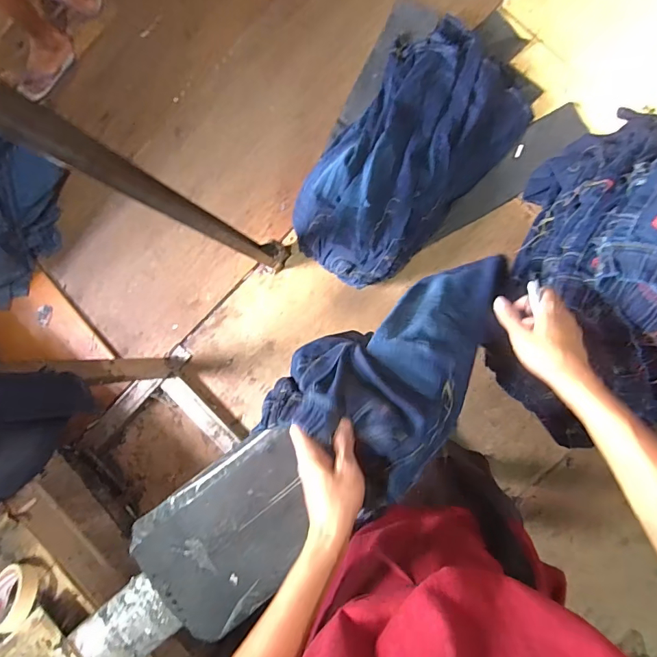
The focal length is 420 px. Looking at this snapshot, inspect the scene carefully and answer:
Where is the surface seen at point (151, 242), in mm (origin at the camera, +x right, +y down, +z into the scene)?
(-636, -302, 1604)

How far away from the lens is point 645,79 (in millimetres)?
1401

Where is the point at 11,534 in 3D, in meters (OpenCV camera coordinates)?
(-0.507, 0.334, 0.686)

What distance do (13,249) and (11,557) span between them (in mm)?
1218

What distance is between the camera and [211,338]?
1569 millimetres

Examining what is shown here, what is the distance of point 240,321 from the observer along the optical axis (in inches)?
61.87

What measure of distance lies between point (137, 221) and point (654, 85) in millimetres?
1823

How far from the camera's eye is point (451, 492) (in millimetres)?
638

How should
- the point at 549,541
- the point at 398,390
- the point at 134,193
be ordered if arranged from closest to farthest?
the point at 398,390 → the point at 134,193 → the point at 549,541

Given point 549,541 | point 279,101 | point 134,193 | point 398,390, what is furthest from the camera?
point 279,101

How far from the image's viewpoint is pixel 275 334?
5.119 feet

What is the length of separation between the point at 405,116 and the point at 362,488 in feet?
4.122

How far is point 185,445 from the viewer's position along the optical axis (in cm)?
156.5

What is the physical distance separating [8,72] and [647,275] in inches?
82.61

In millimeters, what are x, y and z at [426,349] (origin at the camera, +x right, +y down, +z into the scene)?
(131, 29, 549)

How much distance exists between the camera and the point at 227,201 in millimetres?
1601

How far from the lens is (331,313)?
1511 mm

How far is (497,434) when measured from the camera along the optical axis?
4.675ft

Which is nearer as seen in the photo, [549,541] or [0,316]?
[549,541]

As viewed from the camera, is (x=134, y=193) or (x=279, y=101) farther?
(x=279, y=101)

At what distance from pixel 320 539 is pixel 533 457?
1231 millimetres

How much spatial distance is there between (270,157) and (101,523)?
55.02 inches

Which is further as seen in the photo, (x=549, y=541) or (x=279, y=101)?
(x=279, y=101)
